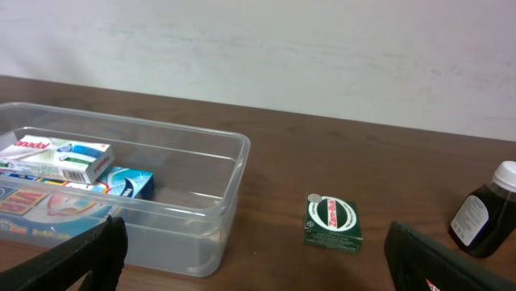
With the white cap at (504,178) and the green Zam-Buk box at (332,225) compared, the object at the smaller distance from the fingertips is the green Zam-Buk box.
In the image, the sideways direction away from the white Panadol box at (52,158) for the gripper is right.
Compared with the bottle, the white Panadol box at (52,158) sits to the left in the photo.
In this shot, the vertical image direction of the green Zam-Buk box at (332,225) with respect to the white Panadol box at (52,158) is down.
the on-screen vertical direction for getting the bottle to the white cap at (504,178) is up
